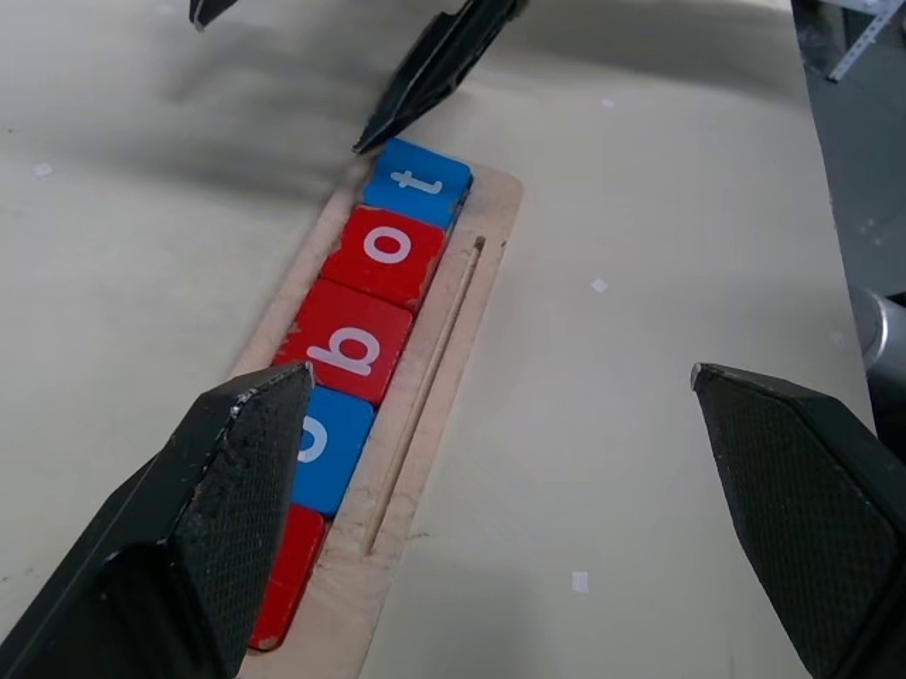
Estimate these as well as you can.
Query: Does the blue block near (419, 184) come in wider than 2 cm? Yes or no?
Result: yes
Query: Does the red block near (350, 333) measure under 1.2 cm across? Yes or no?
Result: no
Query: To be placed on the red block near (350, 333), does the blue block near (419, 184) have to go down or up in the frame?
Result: down
